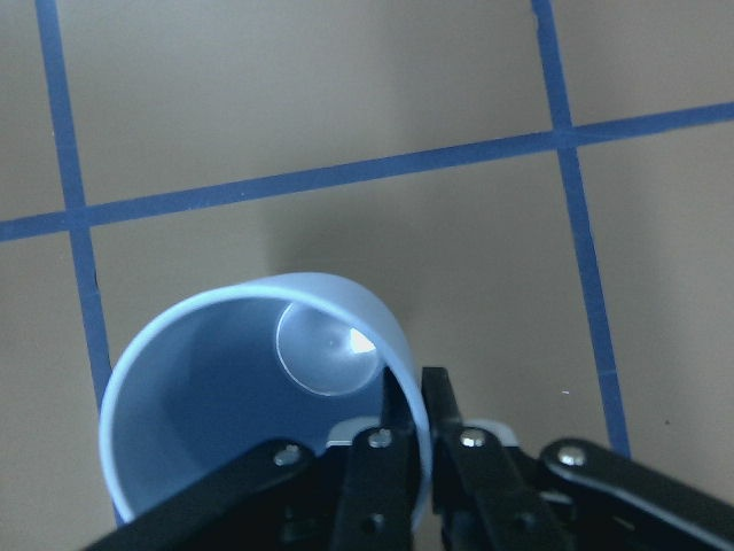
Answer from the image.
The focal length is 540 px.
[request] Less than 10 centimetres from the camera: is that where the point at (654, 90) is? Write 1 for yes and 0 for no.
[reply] 0
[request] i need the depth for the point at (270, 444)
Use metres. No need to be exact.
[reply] approx. 0.11 metres
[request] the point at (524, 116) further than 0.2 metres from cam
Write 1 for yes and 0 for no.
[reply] 1
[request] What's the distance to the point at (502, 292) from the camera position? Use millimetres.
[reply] approx. 260 millimetres
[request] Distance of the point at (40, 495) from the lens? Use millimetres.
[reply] approx. 252 millimetres
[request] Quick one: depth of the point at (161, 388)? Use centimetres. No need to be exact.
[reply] approx. 16 centimetres
